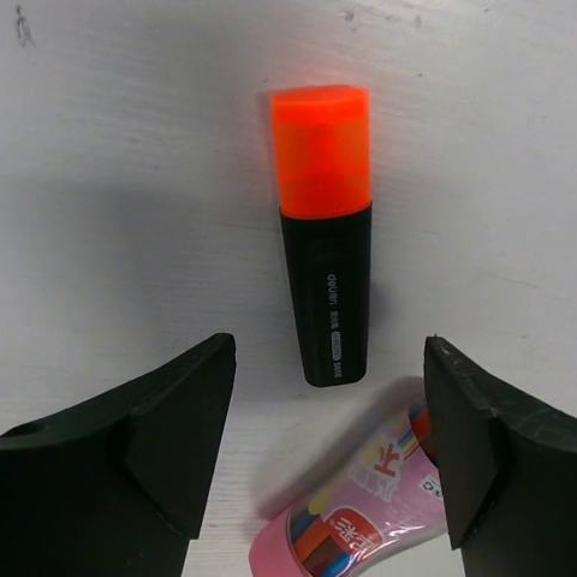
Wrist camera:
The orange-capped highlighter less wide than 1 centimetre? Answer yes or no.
No
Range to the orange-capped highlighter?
From the viewpoint of this photo, the orange-capped highlighter is 12 centimetres away.
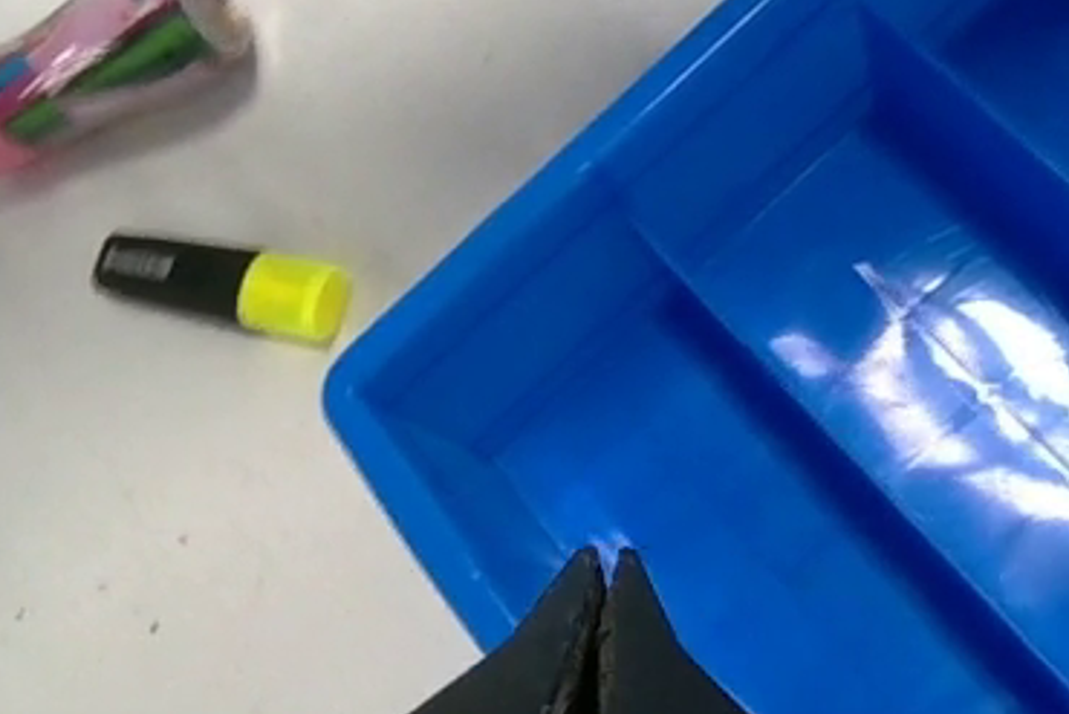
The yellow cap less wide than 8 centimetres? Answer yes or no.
Yes
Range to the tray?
From the viewpoint of this photo, the tray is 32 centimetres away.
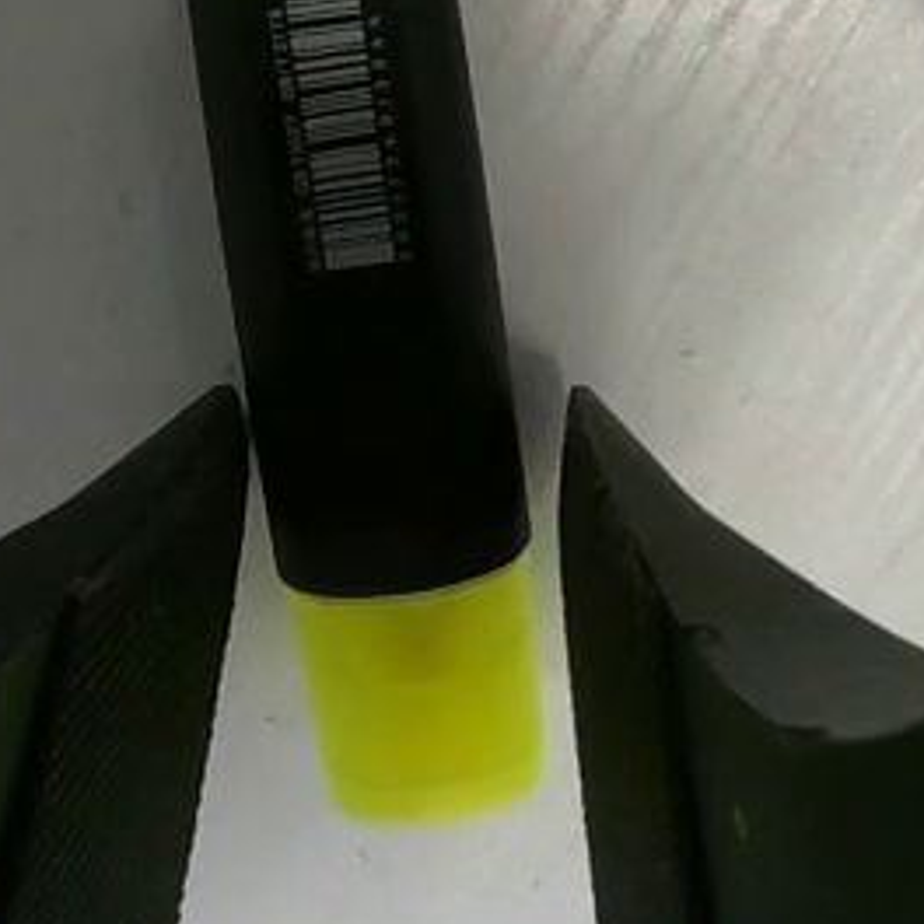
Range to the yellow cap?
From the viewpoint of this photo, the yellow cap is 15 centimetres away.
